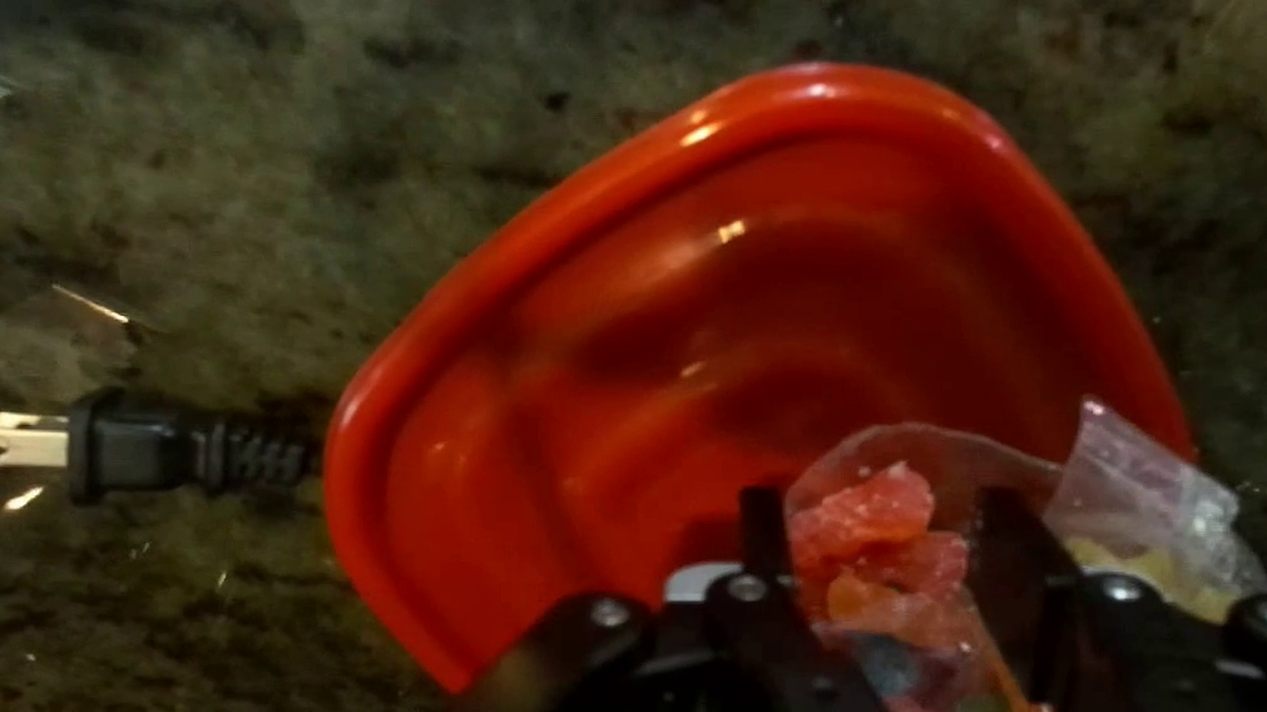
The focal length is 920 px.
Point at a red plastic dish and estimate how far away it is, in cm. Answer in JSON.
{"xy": [603, 315], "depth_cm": 16.4}
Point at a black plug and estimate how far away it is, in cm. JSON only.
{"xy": [139, 446], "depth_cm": 16.4}
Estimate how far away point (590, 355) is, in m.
0.169
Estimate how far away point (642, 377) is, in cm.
17.2
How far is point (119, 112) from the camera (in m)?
0.156
